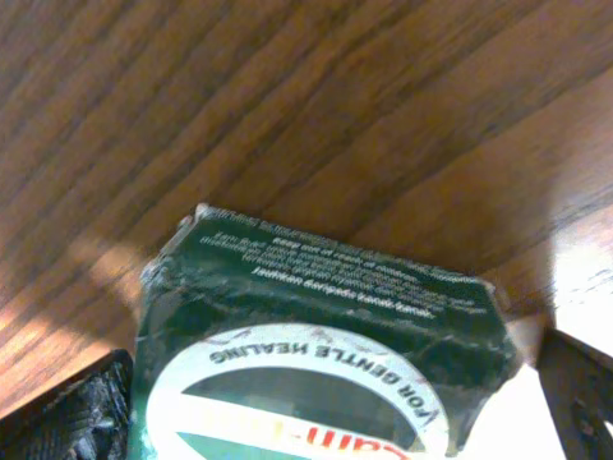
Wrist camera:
1. Checking: how far is the surface at [115, 369] from my camera right now?
8.7 cm.
2. For this image, determine the depth of the surface at [211, 179].
8.4 cm.
3. Of the two, the surface at [24, 340] and the surface at [502, 192], which is closest to the camera?
The surface at [502, 192].
4. Between the surface at [502, 192] and the surface at [211, 179], how far is it?
5.8 cm.
5. Let me know the depth of the surface at [360, 281].
7.5 cm.
6. How far away from the viewer does the surface at [129, 146] sit?
8.3 cm.
